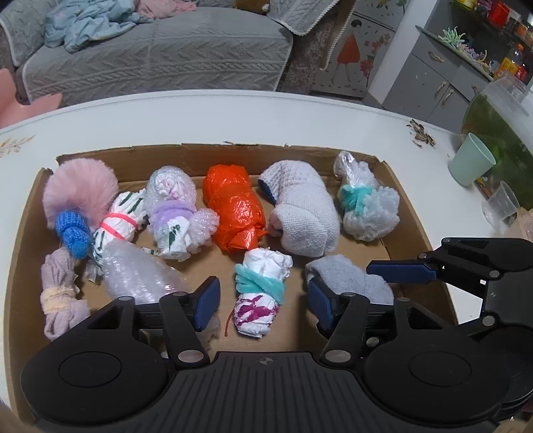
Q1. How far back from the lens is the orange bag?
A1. 0.177 m

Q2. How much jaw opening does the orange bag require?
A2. 0.032 m

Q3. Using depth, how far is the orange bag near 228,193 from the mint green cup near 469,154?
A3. 0.411 m

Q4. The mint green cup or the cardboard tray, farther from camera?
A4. the mint green cup

